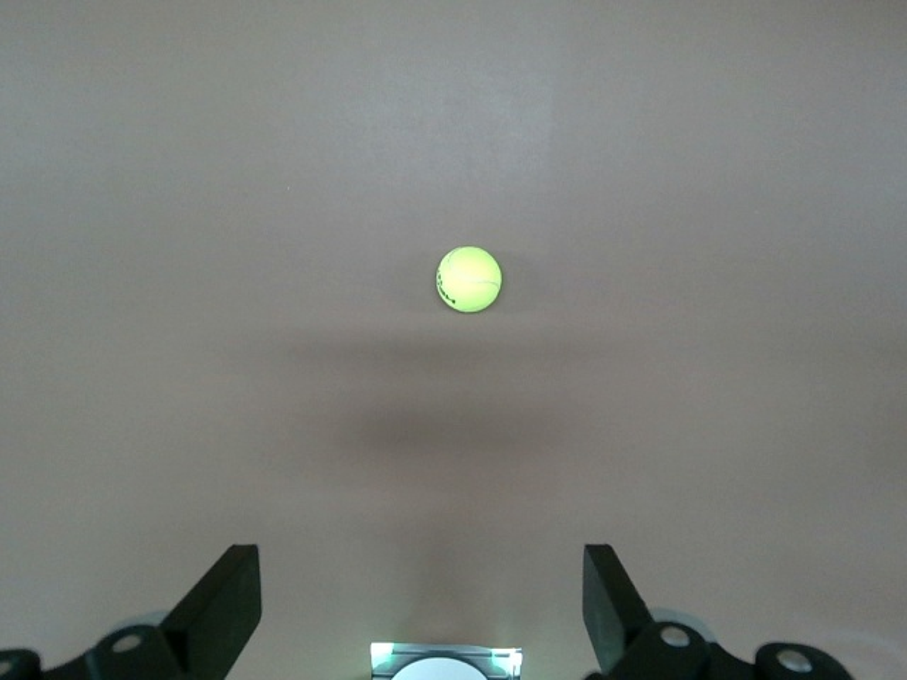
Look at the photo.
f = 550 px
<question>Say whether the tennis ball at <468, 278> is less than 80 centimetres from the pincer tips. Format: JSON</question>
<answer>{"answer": true}</answer>
